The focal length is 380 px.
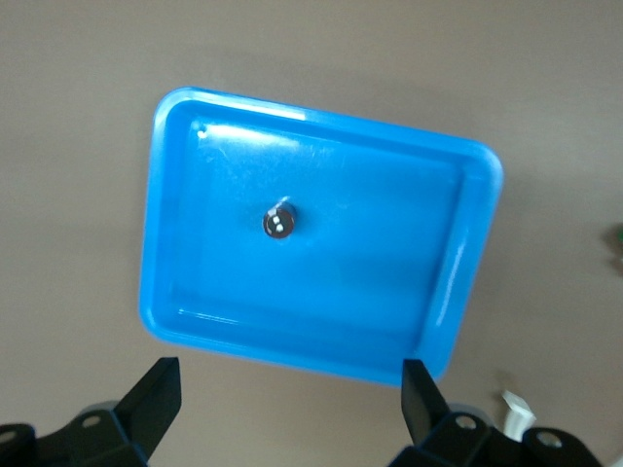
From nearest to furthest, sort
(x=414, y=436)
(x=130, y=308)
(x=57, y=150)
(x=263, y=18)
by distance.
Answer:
(x=414, y=436) < (x=263, y=18) < (x=57, y=150) < (x=130, y=308)

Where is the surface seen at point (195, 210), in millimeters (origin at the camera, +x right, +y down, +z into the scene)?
(-127, -29, 400)

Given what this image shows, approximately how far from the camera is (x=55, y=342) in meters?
0.44

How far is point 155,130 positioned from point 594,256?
0.46 metres

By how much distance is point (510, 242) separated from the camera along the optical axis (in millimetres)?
396

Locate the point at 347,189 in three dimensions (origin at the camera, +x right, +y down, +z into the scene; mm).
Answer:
(33, -50, 389)

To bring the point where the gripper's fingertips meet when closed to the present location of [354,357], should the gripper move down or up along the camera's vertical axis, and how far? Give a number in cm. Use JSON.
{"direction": "down", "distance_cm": 7.0}

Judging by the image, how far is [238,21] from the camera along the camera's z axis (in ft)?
1.17

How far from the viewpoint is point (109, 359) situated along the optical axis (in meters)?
0.45

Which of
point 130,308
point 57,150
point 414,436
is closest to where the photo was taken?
point 414,436

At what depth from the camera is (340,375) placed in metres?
0.41

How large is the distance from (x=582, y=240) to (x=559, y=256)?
28 mm

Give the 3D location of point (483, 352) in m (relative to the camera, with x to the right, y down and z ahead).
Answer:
(0.192, 0.131, 0.426)

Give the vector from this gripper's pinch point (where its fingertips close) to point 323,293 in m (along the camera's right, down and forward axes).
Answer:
(0.020, -0.001, 0.252)

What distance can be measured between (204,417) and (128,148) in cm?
32.6

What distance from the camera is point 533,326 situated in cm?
41.7

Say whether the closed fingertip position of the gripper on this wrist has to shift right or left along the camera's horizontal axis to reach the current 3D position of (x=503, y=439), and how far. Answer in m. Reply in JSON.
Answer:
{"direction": "right", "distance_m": 0.064}

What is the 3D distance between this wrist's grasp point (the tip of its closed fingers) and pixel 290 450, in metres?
0.36

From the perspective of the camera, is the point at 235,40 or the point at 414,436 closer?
the point at 414,436

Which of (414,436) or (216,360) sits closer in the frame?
(414,436)

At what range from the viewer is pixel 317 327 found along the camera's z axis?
42.6 cm

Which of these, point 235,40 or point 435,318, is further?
point 435,318

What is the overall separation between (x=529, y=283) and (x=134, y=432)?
409 mm

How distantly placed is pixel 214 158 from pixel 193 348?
220 mm

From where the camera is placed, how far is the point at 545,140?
0.37 metres

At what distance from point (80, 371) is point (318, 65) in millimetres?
443

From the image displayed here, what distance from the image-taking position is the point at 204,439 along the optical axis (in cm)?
46.5
